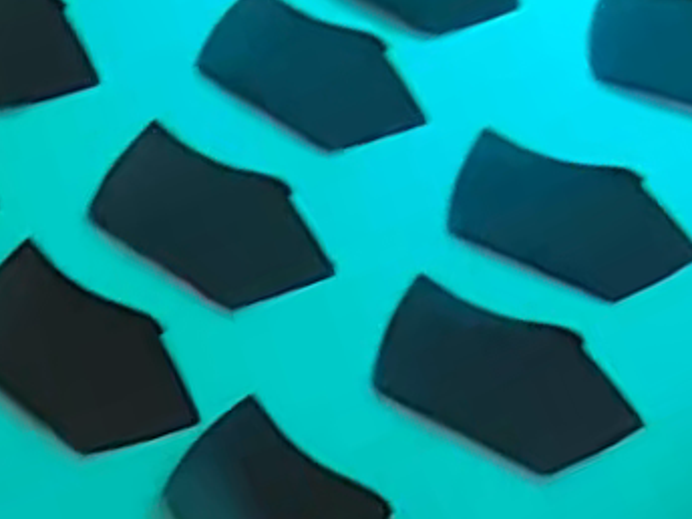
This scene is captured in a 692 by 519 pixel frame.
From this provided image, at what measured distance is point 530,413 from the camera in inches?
24.89

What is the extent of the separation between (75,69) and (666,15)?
13.81 inches

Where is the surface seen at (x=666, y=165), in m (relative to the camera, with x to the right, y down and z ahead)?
(0.183, -0.054, 0.707)

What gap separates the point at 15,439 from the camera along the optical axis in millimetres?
601

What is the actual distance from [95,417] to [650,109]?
1.443 feet

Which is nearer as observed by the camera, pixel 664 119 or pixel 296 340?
pixel 296 340

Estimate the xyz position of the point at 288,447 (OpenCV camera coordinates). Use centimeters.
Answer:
(-2.9, 9.2, 60.2)

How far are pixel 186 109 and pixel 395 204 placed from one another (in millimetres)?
132

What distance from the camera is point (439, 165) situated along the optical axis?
0.688m

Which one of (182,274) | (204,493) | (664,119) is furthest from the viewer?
(664,119)

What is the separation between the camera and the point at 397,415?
62.8 centimetres

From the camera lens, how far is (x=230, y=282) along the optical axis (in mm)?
648

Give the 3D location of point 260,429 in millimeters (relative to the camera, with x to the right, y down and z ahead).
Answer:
(-43, 84, 606)

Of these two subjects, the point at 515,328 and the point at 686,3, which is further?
the point at 686,3

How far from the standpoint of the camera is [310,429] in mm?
624

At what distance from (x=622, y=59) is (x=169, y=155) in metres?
0.275

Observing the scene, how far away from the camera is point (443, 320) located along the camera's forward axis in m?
0.641

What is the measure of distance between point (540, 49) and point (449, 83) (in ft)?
0.217

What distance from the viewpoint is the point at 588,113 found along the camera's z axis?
71.9 cm

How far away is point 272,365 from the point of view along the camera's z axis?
630mm

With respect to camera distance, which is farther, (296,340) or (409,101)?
(409,101)

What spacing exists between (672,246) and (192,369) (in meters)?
0.268

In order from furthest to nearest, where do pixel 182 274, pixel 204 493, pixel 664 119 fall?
pixel 664 119 > pixel 182 274 > pixel 204 493
